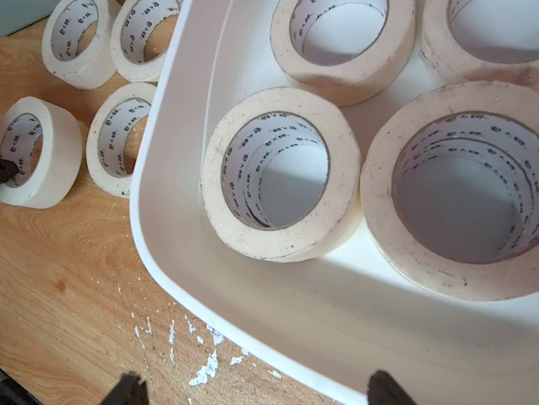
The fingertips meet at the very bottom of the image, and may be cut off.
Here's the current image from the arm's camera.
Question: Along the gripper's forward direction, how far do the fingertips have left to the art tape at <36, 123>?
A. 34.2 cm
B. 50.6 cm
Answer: A. 34.2 cm

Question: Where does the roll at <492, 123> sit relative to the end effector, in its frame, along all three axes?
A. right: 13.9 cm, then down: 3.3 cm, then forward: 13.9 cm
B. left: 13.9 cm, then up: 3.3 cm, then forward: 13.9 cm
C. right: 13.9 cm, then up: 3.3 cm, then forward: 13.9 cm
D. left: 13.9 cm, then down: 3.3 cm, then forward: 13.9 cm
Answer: C. right: 13.9 cm, then up: 3.3 cm, then forward: 13.9 cm

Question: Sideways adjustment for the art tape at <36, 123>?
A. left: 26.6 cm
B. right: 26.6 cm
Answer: A. left: 26.6 cm

